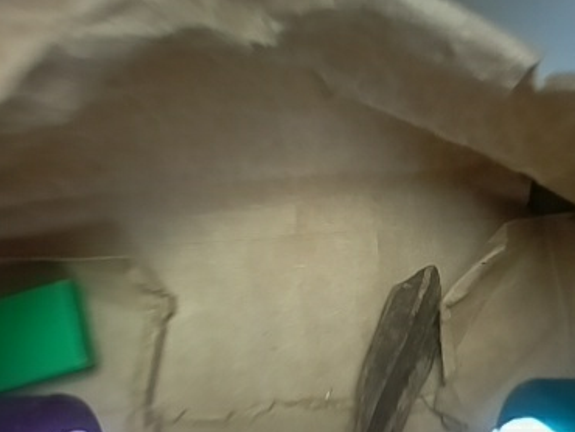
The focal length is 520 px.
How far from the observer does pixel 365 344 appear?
0.179m

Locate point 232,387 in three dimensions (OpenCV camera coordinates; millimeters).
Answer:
(-19, 59, 172)

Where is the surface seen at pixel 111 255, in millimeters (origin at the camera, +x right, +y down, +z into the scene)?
(-62, 14, 179)

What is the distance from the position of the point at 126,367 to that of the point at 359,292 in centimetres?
8.5

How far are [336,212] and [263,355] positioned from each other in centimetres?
5.8

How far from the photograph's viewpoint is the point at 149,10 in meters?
0.106

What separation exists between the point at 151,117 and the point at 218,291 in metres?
0.063

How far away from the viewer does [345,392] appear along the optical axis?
17.5 cm

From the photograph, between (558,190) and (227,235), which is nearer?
(558,190)

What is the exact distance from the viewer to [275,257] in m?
0.185

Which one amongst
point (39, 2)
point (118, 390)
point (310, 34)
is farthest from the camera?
point (118, 390)

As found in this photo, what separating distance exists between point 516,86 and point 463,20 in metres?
0.018

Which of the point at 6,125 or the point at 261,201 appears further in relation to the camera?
the point at 261,201

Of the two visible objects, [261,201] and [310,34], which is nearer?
[310,34]

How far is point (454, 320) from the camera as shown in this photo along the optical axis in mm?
177

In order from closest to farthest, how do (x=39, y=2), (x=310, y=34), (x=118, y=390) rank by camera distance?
1. (x=39, y=2)
2. (x=310, y=34)
3. (x=118, y=390)

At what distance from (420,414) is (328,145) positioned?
99 mm

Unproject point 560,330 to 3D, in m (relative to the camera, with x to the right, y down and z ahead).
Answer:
(0.099, 0.041, 0.181)

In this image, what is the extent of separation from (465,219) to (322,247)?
5.4 centimetres

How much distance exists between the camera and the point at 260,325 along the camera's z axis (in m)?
0.179

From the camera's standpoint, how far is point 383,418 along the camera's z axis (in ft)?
0.520

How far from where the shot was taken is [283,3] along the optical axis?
0.116 m

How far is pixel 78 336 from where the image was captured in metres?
0.161
